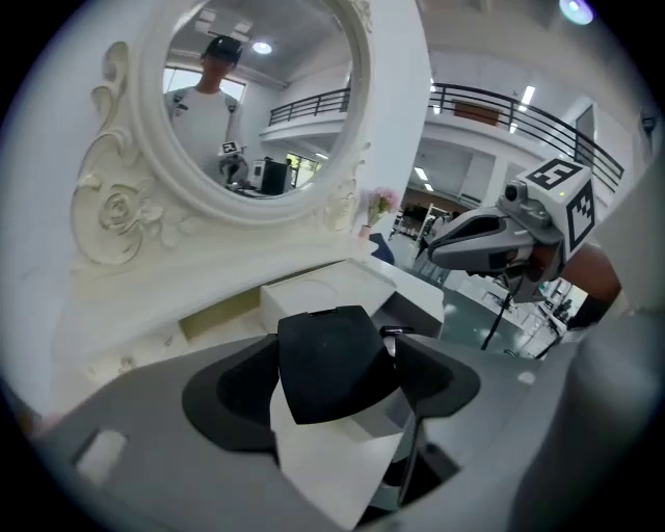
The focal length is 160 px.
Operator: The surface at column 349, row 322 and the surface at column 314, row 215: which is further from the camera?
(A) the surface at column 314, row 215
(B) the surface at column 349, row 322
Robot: A
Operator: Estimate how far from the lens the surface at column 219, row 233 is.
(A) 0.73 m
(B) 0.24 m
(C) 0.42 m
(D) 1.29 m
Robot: B
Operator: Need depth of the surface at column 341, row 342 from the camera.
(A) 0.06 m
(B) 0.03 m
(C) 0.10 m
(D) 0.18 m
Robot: C
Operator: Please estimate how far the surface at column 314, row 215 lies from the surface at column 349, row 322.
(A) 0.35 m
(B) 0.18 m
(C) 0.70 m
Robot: A
